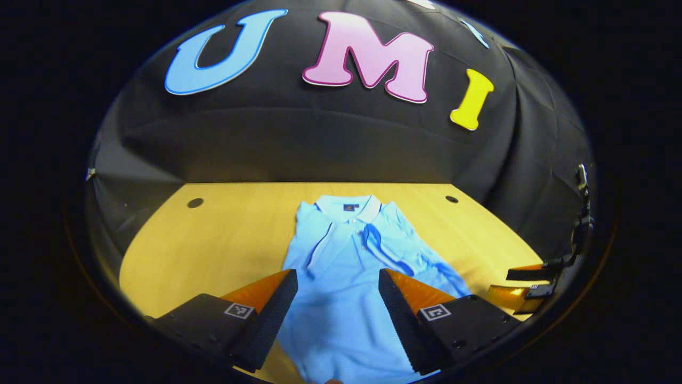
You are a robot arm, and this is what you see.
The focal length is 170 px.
Euclidean distance the light blue polo shirt at pixel (341, 256) to the wooden table at pixel (224, 234):
227 mm
the wooden table at pixel (224, 234) or the spot at pixel (429, 225) in front:
the wooden table at pixel (224, 234)
the spot at pixel (332, 163) vs the spot at pixel (237, 278) nearer:
the spot at pixel (237, 278)
